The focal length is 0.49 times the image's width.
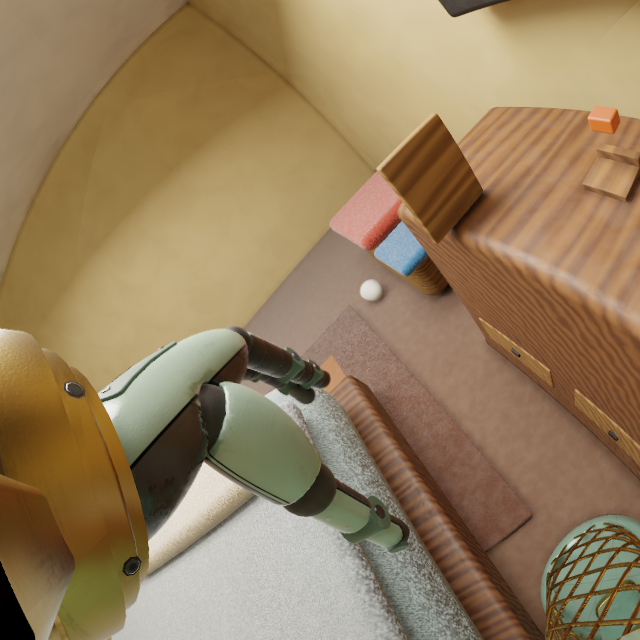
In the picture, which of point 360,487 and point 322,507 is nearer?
point 322,507

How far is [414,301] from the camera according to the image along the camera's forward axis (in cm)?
177.1

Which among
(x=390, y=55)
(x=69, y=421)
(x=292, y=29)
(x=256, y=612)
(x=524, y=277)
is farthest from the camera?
(x=292, y=29)

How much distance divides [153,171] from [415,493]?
290.7 centimetres

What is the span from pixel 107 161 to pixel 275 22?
70.15 inches

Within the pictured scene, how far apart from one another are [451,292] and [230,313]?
225.6 cm

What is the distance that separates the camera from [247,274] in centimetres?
301.5

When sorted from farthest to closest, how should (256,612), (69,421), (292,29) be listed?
(292,29) → (256,612) → (69,421)

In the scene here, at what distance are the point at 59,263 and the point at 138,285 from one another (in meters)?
0.89

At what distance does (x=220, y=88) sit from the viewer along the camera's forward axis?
82.11 inches

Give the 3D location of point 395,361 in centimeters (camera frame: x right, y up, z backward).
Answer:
(39.9, -21.9, -161.5)

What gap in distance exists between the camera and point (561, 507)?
28.47 inches

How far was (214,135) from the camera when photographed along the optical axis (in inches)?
89.94

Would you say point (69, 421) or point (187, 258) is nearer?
point (69, 421)

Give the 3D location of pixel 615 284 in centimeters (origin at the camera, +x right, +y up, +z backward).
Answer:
(43.5, 5.2, -31.4)

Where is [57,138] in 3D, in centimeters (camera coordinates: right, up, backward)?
(-216.6, 149.8, -162.5)

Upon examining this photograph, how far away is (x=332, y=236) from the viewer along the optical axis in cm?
292.7

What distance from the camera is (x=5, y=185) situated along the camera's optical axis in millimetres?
1289

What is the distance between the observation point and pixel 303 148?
2.59 m

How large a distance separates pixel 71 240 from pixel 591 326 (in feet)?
11.16

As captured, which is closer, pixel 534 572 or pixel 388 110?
pixel 534 572

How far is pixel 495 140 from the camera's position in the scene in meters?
0.66

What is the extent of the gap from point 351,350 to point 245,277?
1.58 metres
